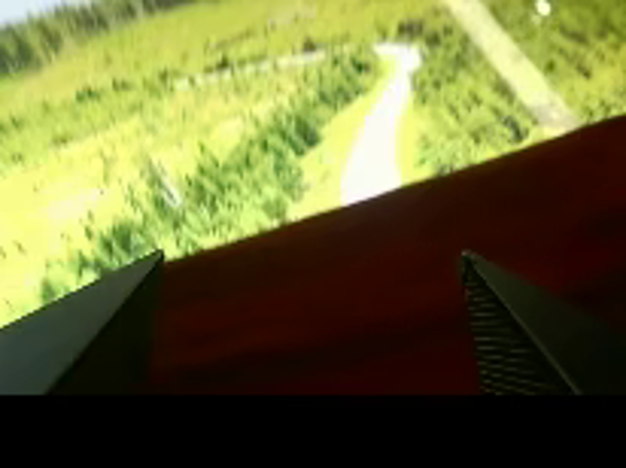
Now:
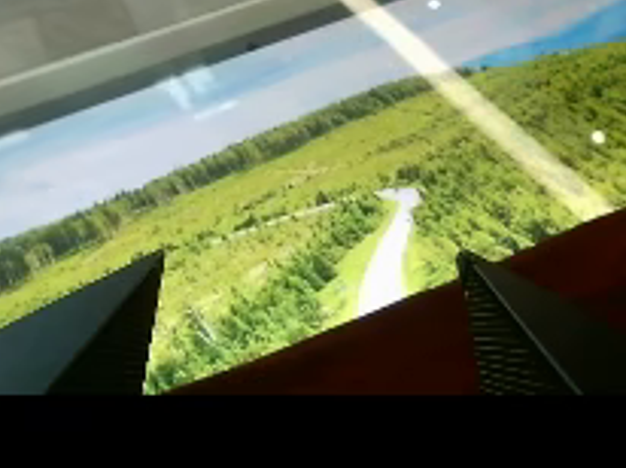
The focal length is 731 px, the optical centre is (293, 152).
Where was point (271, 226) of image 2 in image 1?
[249, 73]
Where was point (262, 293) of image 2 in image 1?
[236, 152]
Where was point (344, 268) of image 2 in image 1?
[331, 133]
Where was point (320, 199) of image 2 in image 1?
[307, 46]
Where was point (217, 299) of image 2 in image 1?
[182, 155]
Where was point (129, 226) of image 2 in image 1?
[73, 50]
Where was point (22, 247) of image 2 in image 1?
out of view
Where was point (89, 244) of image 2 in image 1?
[22, 68]
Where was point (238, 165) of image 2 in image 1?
out of view
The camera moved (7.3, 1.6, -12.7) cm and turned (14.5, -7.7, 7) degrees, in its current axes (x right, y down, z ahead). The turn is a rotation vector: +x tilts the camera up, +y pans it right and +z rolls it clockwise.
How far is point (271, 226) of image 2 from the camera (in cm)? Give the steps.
Same point in image 1: (249, 73)
Lens distortion: small
Corrected for the turn = (249, 73) rotated by (-14.5, 7.7, -7) degrees = (350, 259)
Disparity in x = 350 − 271 = 79 px
Pixels from centre = 350 − 293 = 57 px
Depth = (focal length × move right − pixels from centre × move ahead) / disparity = (731 × 7.3 − 57 × (-12.7)) / 79 = (5336.3 − (-723.9)) / 79 = 6060.2 / 79 = 76.7 cm
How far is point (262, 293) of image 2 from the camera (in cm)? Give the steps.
Same point in image 1: (236, 152)
Lens distortion: small
Corrected for the turn = (236, 152) rotated by (-14.5, 7.7, -7) degrees = (346, 342)
Disparity in x = 346 − 262 = 84 px
Pixels from centre = 346 − 293 = 53 px
Depth = (focal length × move right − pixels from centre × move ahead) / disparity = (731 × 7.3 − 53 × (-12.7)) / 84 = (5336.3 − (-673.1)) / 84 = 6009.4 / 84 = 71.5 cm
